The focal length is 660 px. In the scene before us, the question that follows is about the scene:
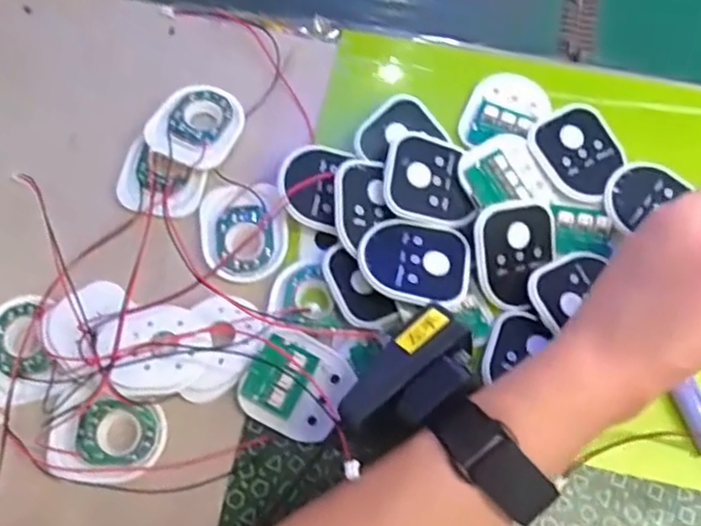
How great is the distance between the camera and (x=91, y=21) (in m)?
0.452

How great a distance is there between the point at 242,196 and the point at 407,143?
0.097m

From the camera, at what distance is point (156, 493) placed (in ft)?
1.050

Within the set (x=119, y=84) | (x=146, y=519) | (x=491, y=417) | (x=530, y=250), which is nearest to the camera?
(x=491, y=417)

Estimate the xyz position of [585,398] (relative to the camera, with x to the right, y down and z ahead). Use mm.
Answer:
(94, 55, 266)

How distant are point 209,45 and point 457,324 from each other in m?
0.260

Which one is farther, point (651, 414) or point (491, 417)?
point (651, 414)

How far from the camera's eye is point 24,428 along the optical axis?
1.088 feet

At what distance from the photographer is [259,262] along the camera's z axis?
1.180 feet

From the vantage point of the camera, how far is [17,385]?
335mm

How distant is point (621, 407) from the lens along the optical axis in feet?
0.874

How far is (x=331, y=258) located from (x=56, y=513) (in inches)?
7.49

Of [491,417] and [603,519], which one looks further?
[603,519]

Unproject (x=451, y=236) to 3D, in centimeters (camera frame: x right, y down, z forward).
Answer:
(5.4, -1.4, 35.4)

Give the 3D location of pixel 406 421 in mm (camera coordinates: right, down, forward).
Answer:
(24, 68, 282)

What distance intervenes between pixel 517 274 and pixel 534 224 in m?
0.028

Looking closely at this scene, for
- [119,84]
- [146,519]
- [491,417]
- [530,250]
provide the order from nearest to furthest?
[491,417], [146,519], [530,250], [119,84]

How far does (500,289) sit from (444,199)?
57mm

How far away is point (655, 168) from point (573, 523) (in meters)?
0.199

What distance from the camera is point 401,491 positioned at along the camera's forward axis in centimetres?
26.6

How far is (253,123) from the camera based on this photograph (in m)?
0.391

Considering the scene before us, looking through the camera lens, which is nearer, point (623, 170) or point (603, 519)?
point (603, 519)

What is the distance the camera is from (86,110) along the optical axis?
49.3 centimetres
